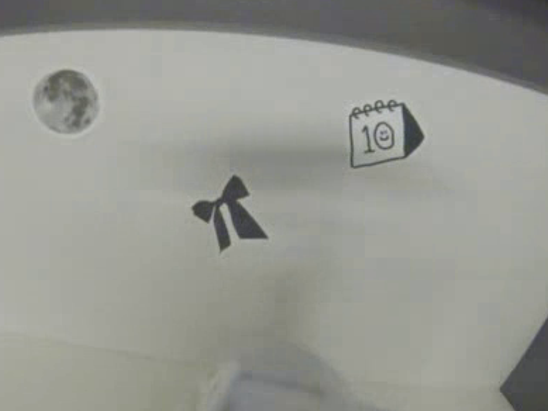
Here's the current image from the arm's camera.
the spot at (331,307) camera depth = 28 cm
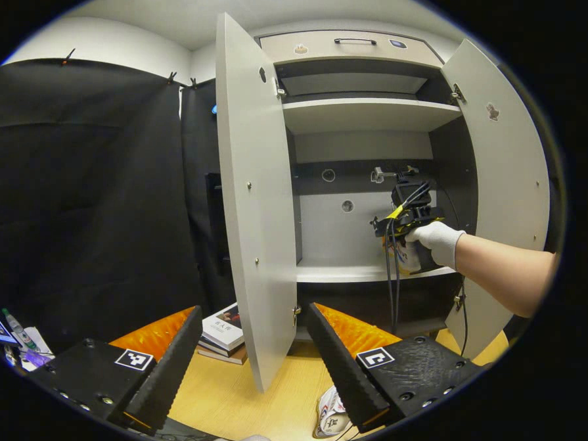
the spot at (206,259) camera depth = 88 cm
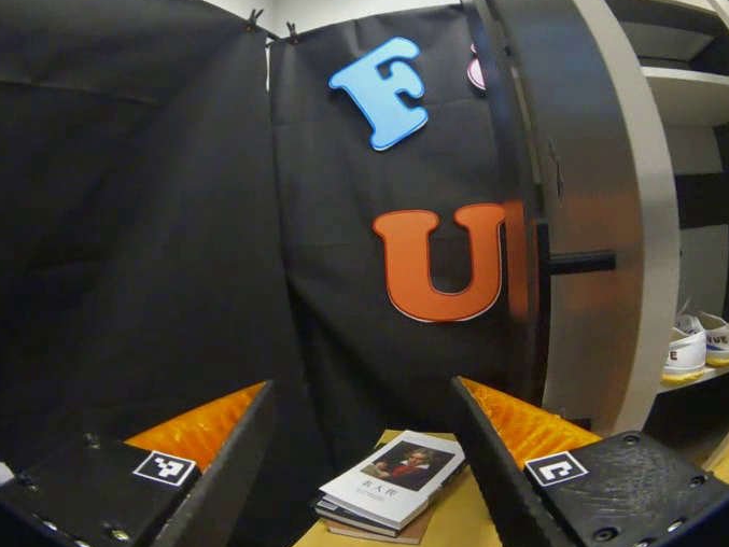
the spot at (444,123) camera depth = 81 cm
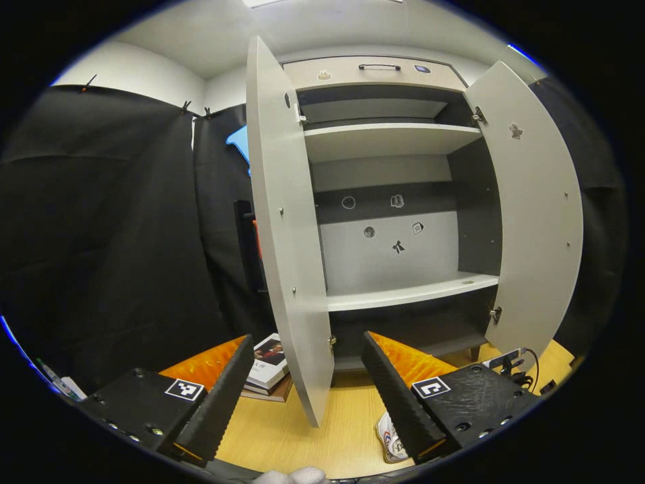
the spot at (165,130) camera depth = 63 cm
